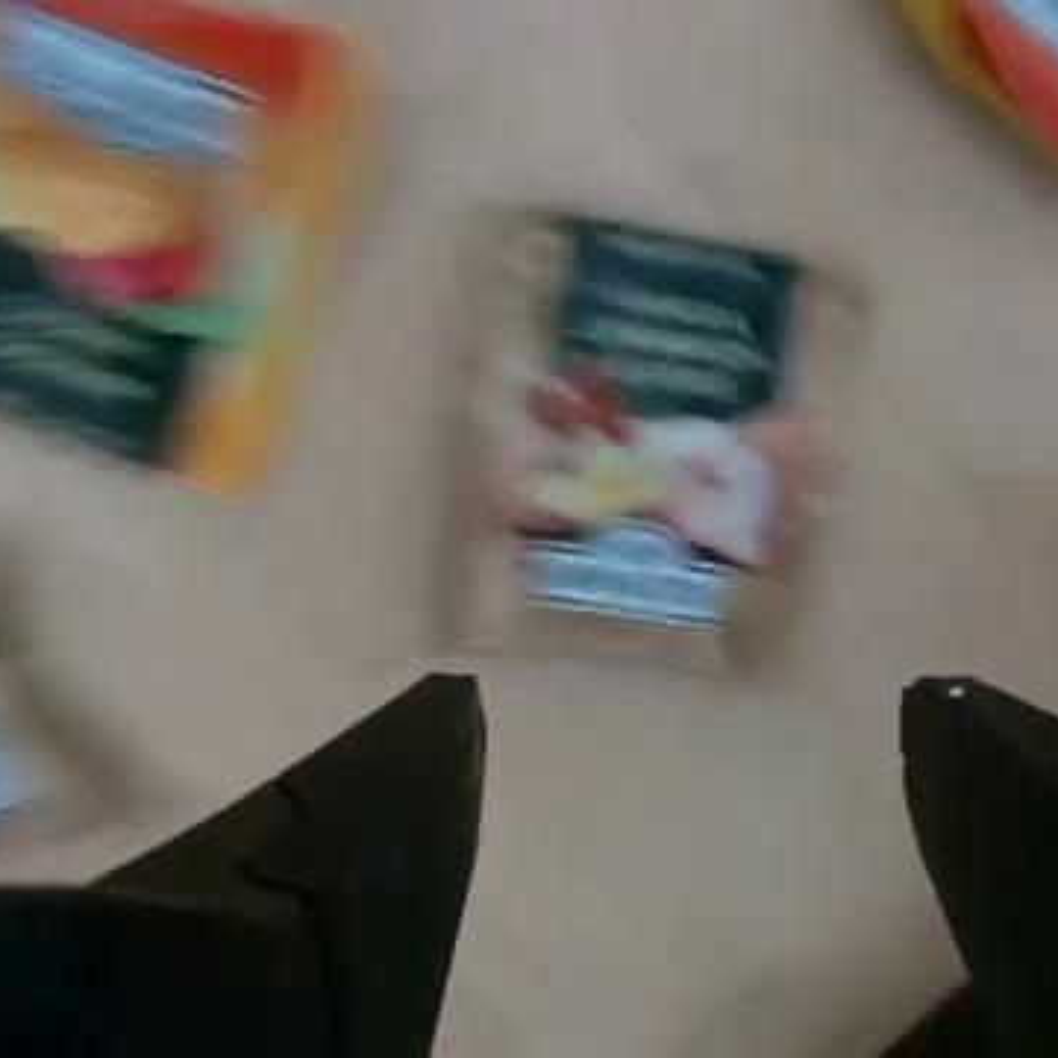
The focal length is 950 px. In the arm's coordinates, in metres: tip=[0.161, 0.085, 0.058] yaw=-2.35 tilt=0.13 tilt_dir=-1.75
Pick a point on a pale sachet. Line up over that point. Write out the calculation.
Pale sachet: at (656, 442)
Going straight down, the gripper lands at: (623, 525)
Gap right in the image ≈ 0.006 m
Gap up in the image ≈ 0.016 m
Image right, in the arm's axes = (cos(yaw), sin(yaw)) = (cos(-2.35), sin(-2.35)) = (-0.703, -0.711)
Image up, in the arm's axes = (-sin(yaw), cos(yaw)) = (0.711, -0.703)
Move = gap right × image right + gap up × image up = 0.006 × (-0.703, -0.711) + 0.016 × (0.711, -0.703) = (0.007, -0.016) m
Goal = tip + move = (0.161, 0.085) + (0.007, -0.016) = (0.168, 0.069) m
Length of the move = √(0.007² + (-0.016)²) = 0.017 m
Lined up before the move (within 0.02 m)? 0.017 < 0.02, so yes
